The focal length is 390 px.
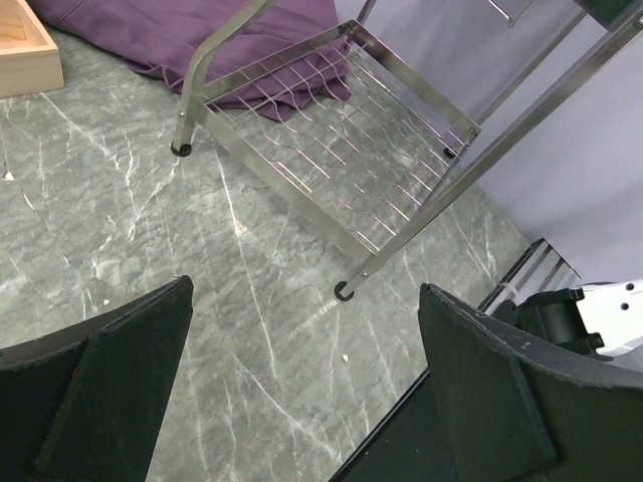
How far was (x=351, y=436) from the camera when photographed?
0.390 metres

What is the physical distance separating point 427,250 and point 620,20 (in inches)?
15.09

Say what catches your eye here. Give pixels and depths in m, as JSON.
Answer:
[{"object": "table", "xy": [302, 351], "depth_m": 0.412}]

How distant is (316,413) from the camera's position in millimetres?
387

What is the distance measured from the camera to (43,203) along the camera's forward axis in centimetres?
37.7

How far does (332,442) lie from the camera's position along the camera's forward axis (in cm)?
38.0

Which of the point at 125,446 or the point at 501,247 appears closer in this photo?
the point at 125,446

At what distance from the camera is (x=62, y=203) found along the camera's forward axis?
384 millimetres

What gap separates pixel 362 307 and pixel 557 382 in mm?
412

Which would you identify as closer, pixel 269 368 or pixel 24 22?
pixel 269 368

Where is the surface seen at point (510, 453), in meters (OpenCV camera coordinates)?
(0.037, 0.041, 0.076)

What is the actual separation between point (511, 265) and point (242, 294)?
1.440 feet

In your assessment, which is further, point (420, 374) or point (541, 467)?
point (420, 374)

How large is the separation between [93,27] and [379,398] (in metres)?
0.540

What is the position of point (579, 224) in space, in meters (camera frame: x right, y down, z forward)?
(0.428, -0.032, 0.643)

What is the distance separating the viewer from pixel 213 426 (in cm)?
34.5

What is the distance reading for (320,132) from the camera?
23.14 inches

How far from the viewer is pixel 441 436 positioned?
426 mm
